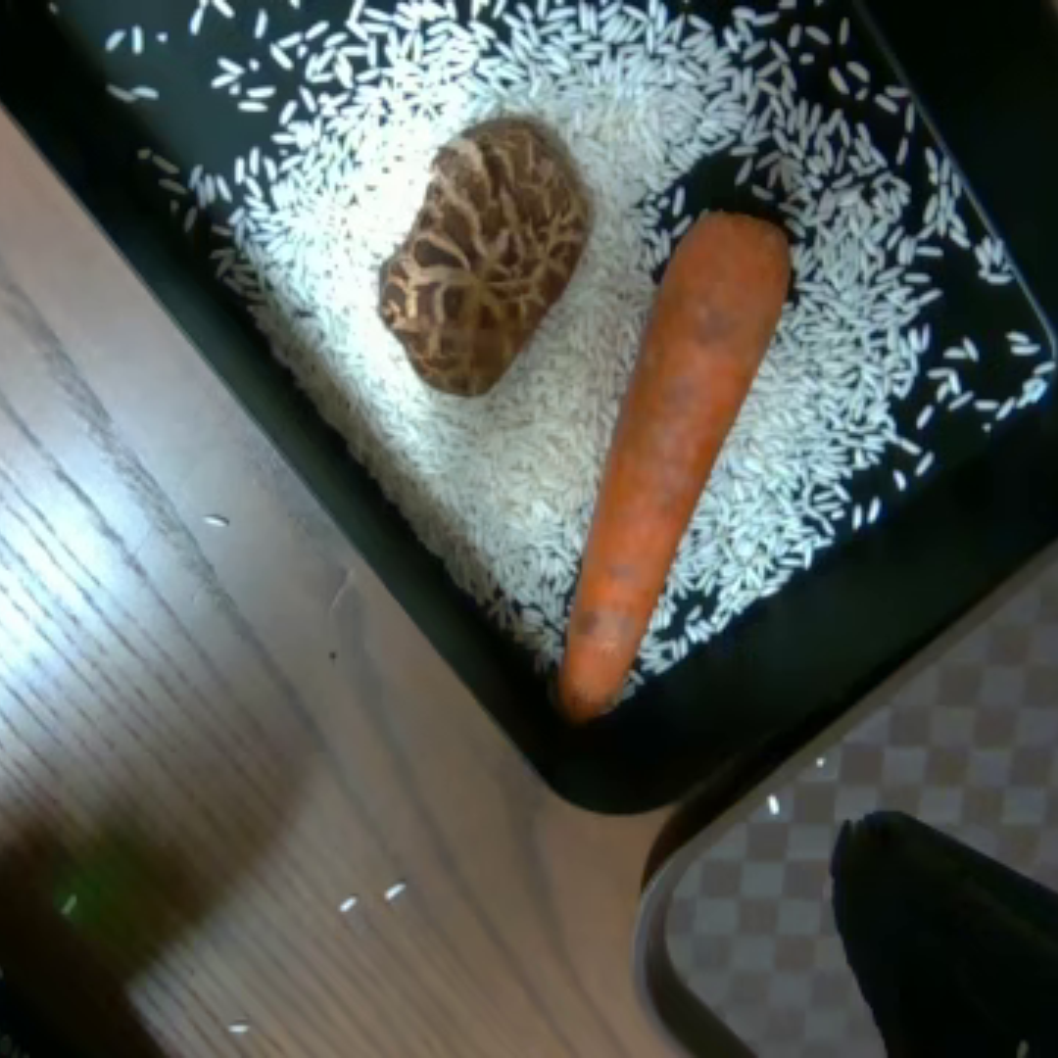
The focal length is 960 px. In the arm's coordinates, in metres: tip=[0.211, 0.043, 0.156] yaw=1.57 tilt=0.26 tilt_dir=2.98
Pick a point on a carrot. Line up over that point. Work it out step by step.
Carrot: at (730, 268)
Going straight down, the gripper lands at: (360, 536)
Offset right in the image ≈ 0.084 m
Offset up in the image ≈ 0.068 m
Image right, in the arm's axes = (cos(yaw), sin(yaw)) = (cos(1.57), sin(1.57)) = (0.001, 1.000)
Image up, in the arm's axes = (-sin(yaw), cos(yaw)) = (-1.000, 0.001)
Move = offset right × image right + offset up × image up = 0.084 × (0.001, 1.000) + 0.068 × (-1.000, 0.001) = (-0.068, 0.084) m
Goal = tip + move = (0.211, 0.043) + (-0.068, 0.084) = (0.143, 0.127) m
Distance to move = √((-0.068)² + 0.084²) = 0.108 m
Lined up before moving (within 0.02 m)? 0.108 ≥ 0.02, so no
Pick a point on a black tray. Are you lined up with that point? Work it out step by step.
Black tray: at (985, 60)
Going straight down, the gripper lands at: (360, 536)
Offset right in the image ≈ 0.143 m
Offset up in the image ≈ 0.117 m
Image right, in the arm's axes = (cos(yaw), sin(yaw)) = (cos(1.57), sin(1.57)) = (0.001, 1.000)
Image up, in the arm's axes = (-sin(yaw), cos(yaw)) = (-1.000, 0.001)
Move = offset right × image right + offset up × image up = 0.143 × (0.001, 1.000) + 0.117 × (-1.000, 0.001) = (-0.117, 0.143) m
Goal = tip + move = (0.211, 0.043) + (-0.117, 0.143) = (0.094, 0.186) m
Distance to move = √((-0.117)² + 0.143²) = 0.185 m
Lined up (within 0.02 m)? 0.185 ≥ 0.02, so no
